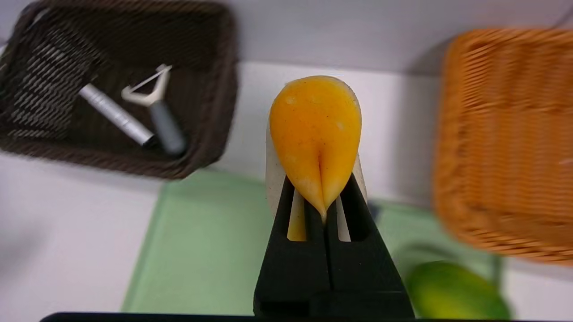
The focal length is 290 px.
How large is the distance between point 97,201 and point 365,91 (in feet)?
1.289

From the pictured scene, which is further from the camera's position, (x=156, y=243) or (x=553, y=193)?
(x=156, y=243)

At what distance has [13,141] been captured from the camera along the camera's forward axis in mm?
339

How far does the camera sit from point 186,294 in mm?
330

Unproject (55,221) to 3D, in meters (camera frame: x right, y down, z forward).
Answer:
(-0.318, 0.078, 0.394)

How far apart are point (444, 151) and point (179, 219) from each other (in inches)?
12.01

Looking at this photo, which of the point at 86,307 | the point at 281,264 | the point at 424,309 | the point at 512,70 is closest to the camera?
the point at 281,264

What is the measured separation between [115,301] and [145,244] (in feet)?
0.234

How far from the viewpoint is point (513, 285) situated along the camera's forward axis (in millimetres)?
290

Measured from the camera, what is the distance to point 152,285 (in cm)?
34.0

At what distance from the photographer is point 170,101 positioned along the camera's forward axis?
16.74 inches

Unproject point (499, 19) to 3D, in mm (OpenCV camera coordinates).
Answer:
(197, -136, 270)

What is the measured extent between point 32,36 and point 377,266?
515 millimetres

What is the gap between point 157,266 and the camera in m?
0.347

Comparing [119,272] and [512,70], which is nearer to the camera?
[512,70]

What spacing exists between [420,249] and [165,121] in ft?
1.153

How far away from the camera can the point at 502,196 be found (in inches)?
11.73

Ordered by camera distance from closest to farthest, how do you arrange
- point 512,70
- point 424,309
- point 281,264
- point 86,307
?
point 281,264 < point 424,309 < point 512,70 < point 86,307

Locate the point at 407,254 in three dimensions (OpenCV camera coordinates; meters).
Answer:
(0.126, 0.096, 0.309)

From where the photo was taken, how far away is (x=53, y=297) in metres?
0.357

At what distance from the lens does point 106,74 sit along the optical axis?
1.512ft

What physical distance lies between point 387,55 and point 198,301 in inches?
14.21

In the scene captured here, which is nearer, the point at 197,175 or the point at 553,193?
the point at 553,193
